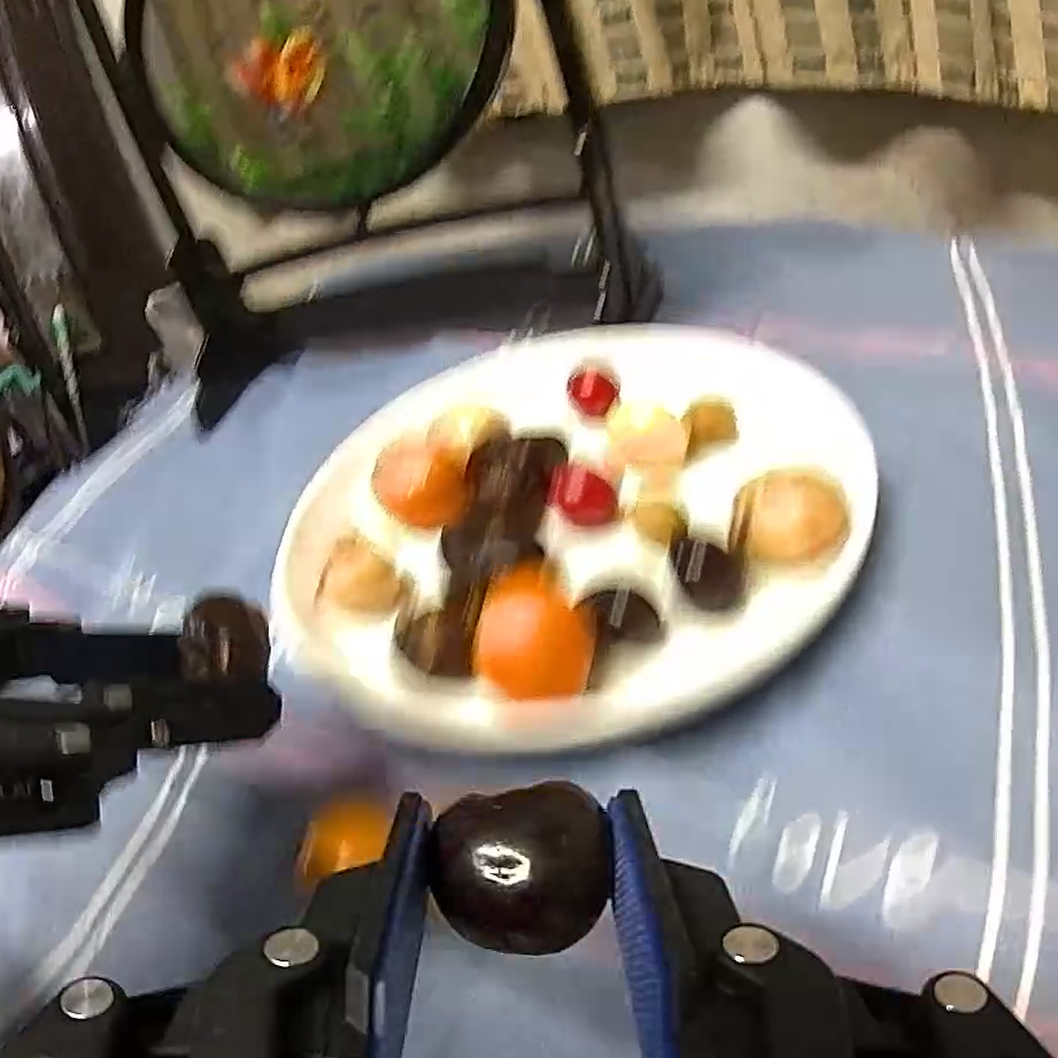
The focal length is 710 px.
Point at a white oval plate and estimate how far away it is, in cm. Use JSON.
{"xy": [792, 410], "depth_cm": 29.4}
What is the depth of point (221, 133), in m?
0.382
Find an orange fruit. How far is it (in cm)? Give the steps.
Pixel: (535, 643)
Edges: (534, 568), (534, 699)
Apparent size = 699 - 568 = 131 px
Actual size ≈ 4.2 cm
Distance = focal length · actual size / apparent size = 710 · 4.2 / 131 = 22.8 cm
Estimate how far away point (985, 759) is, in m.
0.184
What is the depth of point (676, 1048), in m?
0.065
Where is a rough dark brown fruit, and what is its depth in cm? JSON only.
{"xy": [523, 860], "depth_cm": 10.7}
